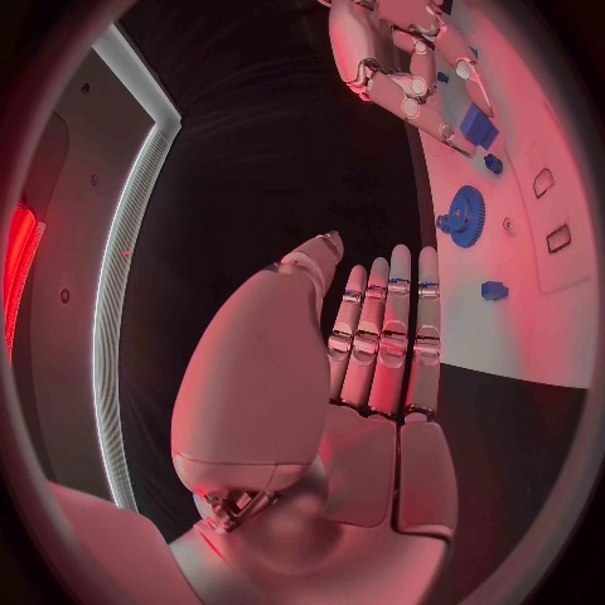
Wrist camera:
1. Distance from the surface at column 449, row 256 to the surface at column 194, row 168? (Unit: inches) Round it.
53 inches
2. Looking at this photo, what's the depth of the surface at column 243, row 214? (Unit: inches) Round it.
29 inches
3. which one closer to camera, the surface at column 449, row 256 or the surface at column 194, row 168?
the surface at column 449, row 256
